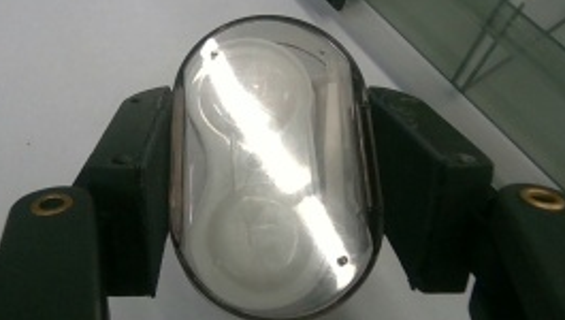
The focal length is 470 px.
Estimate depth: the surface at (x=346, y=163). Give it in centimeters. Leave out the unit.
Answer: 9.2
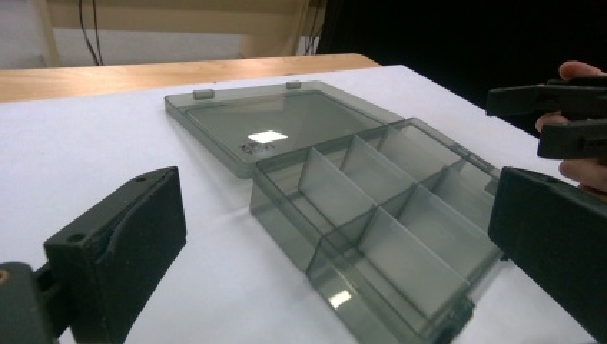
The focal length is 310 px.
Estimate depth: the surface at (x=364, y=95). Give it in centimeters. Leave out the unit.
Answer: 43.7
